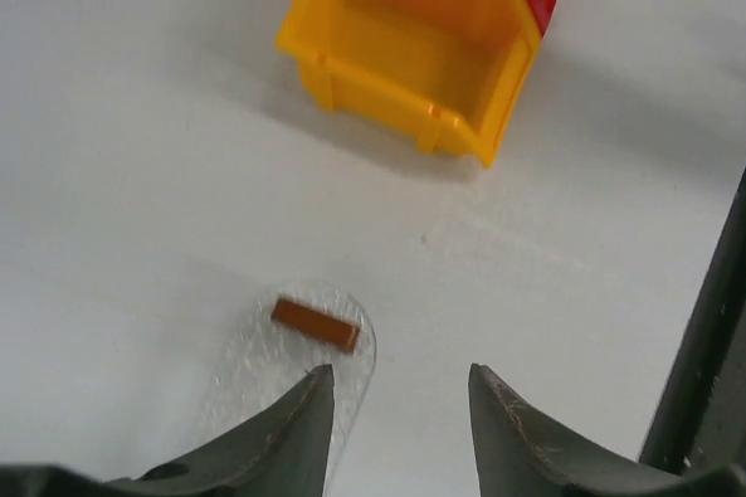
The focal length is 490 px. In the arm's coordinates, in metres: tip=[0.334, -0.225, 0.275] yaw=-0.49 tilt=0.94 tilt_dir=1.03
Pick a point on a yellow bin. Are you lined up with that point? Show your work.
Yellow bin: at (434, 68)
Going straight down, the gripper lands at: (381, 343)
Gap right in the image ≈ 0.046 m
Gap up in the image ≈ 0.237 m
Image right, in the arm's axes = (cos(yaw), sin(yaw)) = (cos(-0.49), sin(-0.49)) = (0.882, -0.471)
Image up, in the arm's axes = (-sin(yaw), cos(yaw)) = (0.471, 0.882)
Move = gap right × image right + gap up × image up = 0.046 × (0.882, -0.471) + 0.237 × (0.471, 0.882) = (0.152, 0.187) m
New position = tip + move = (0.334, -0.225) + (0.152, 0.187) = (0.486, -0.038) m
Length of the move = √(0.152² + 0.187²) = 0.241 m
Lined up (within 0.02 m)? 0.241 ≥ 0.02, so no
